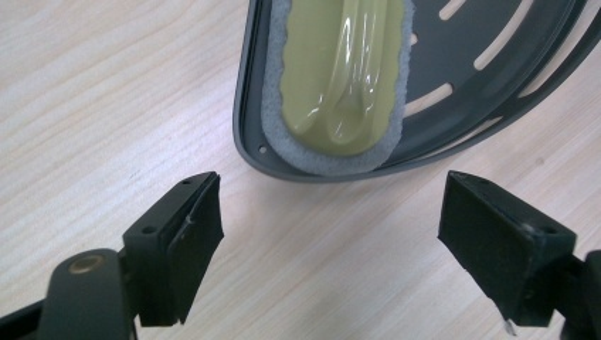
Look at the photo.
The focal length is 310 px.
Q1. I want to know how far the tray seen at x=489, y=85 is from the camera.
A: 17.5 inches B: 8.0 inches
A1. B

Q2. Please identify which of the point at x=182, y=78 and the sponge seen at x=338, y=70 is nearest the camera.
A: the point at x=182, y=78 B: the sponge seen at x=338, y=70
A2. B

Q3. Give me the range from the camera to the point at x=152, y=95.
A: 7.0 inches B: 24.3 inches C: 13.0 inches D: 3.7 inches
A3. A

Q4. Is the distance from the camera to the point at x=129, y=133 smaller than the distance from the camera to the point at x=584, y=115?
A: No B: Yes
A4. B

